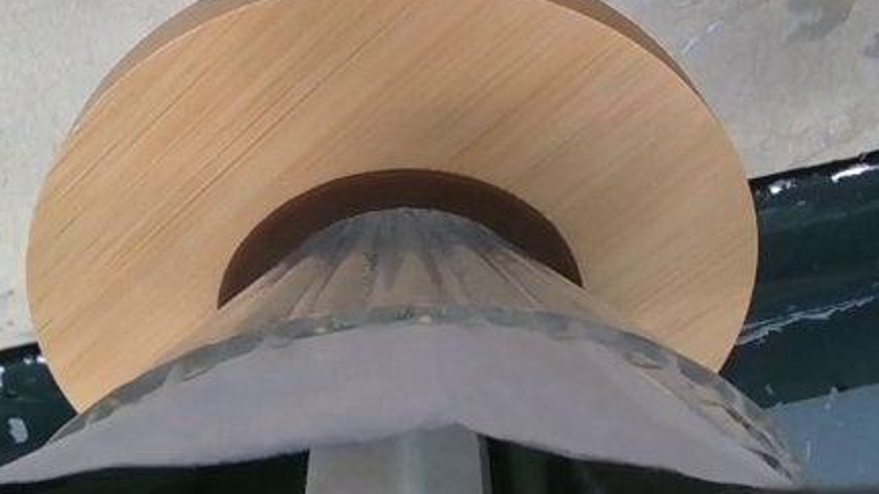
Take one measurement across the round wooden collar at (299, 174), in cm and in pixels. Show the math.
Physical size: about 10.2 cm
Edges: (42, 191), (731, 148)
Size in the image = sqrt((731 - 42)^2 + (191 - 148)^2) = 690 px
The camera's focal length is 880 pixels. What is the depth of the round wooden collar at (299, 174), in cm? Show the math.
Depth = focal length * physical size / size in the image = 880 * 10.2 / 690 = 13.0 cm
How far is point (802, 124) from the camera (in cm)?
30.5
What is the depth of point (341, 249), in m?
0.113
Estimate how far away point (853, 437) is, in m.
0.388
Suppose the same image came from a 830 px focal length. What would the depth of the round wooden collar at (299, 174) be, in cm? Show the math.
Depth = focal length * physical size / size in the image = 830 * 10.2 / 690 = 12.3 cm
